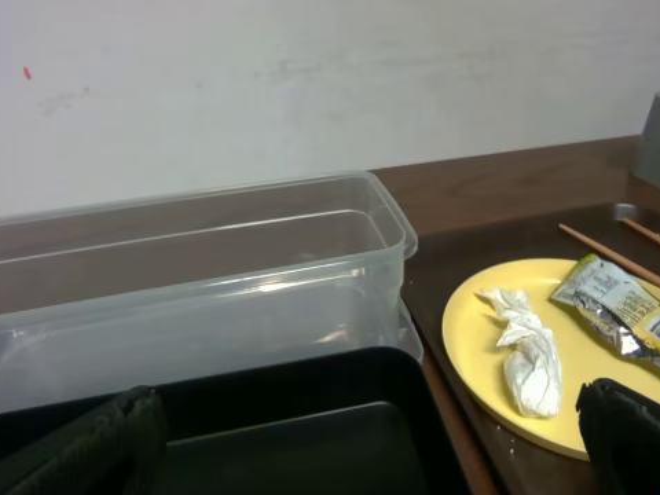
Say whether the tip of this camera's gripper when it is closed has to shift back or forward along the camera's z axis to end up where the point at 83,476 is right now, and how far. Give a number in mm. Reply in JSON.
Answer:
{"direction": "back", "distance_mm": 17}

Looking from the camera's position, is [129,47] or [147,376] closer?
[147,376]

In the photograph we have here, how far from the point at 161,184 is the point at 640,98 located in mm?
696

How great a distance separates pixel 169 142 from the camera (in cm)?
55.8

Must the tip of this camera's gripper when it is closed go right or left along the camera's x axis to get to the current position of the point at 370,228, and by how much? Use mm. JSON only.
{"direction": "right", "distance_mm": 24}

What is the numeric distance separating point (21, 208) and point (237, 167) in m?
0.261

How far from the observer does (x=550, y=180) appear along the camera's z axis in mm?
548

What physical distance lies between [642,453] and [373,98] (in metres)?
0.553

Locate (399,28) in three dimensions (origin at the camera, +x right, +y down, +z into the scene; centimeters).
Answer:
(8.4, -26.6, 53.5)

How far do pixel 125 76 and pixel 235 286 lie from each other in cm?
38.7

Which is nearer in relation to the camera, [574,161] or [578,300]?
[578,300]

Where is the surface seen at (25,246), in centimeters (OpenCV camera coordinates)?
(-22.0, 0.0, 34.1)

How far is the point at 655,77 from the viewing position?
619mm

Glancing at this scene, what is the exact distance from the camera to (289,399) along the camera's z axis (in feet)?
0.901

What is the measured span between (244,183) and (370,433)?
0.410 meters

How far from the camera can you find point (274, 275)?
9.61 inches

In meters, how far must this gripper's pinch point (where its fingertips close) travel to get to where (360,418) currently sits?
0.195

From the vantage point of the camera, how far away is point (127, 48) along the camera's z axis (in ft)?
1.652

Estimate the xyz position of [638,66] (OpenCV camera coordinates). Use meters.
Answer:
(0.447, -0.263, 0.607)

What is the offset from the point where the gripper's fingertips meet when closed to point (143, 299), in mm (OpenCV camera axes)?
(-102, -7, 142)

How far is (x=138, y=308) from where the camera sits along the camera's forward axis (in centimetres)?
24.0

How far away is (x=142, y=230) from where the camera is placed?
0.351 meters

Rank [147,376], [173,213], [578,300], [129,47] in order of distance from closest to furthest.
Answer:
[147,376] < [578,300] < [173,213] < [129,47]

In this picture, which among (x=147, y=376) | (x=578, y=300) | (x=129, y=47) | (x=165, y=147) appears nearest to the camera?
(x=147, y=376)

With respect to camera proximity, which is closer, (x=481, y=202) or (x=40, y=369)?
(x=40, y=369)

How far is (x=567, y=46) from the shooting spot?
576 millimetres
